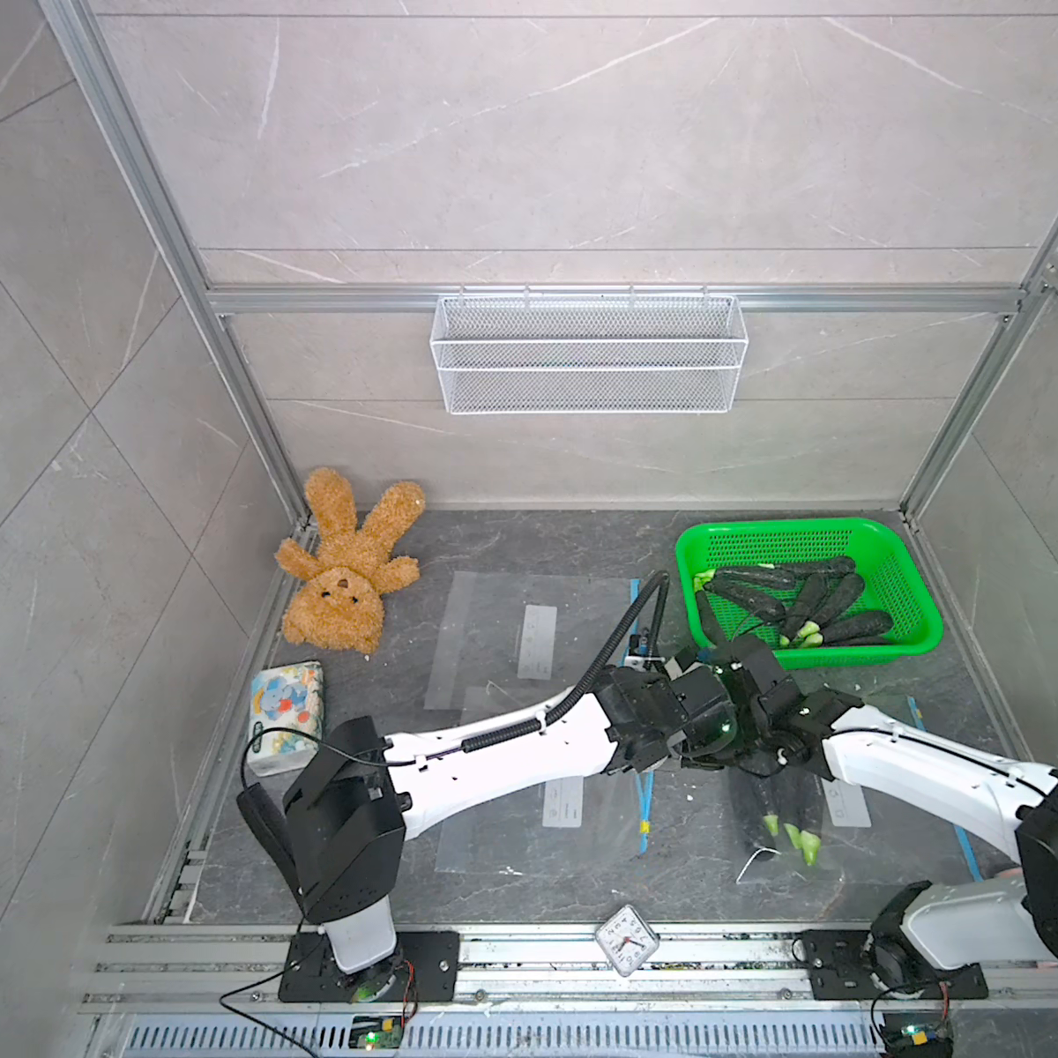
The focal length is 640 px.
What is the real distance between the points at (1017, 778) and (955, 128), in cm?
77.0
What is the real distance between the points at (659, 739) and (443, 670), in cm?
54.6
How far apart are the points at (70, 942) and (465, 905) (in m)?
0.445
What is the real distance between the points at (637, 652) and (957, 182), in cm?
74.1
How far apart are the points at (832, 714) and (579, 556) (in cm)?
61.3
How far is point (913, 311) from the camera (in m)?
0.976
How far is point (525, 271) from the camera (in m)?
0.916
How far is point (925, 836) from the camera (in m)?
0.850
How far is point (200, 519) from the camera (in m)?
0.957
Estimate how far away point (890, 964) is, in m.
0.663
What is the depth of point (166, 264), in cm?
87.1
